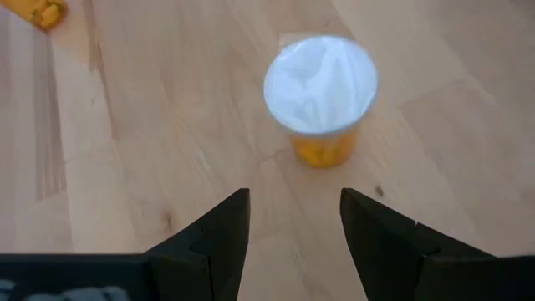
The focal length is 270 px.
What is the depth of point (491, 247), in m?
0.132
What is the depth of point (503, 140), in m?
0.145
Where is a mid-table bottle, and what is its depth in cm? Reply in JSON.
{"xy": [322, 92], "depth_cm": 10.7}
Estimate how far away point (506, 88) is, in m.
0.153
